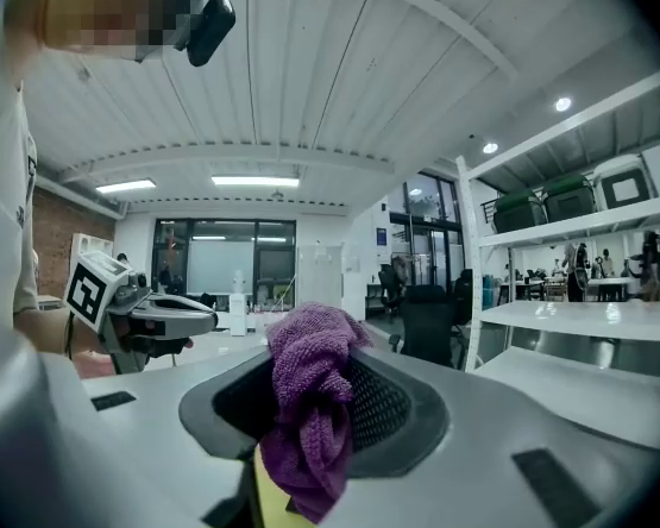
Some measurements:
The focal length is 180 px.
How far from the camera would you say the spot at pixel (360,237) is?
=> Approx. 14.6 ft.
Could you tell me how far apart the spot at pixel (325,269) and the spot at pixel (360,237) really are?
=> Approx. 4.6 ft.
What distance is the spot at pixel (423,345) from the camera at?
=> Approx. 5.2 ft.
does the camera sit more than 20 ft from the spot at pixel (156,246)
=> No.
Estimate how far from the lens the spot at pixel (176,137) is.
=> Approx. 4.8 ft.
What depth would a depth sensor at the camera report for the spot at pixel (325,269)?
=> Approx. 12.0 ft.
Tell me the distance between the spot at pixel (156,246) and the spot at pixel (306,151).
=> Approx. 14.1 ft.
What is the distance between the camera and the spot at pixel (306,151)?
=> Approx. 6.9 ft.
